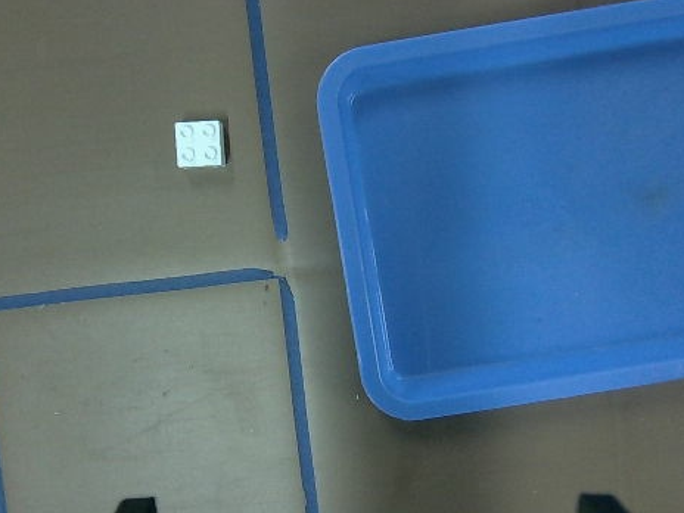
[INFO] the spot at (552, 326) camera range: 52 centimetres
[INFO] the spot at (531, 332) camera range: 52 centimetres
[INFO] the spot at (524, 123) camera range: 51 centimetres
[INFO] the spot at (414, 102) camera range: 50 centimetres
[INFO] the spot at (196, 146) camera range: 48 centimetres
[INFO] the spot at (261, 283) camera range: 51 centimetres
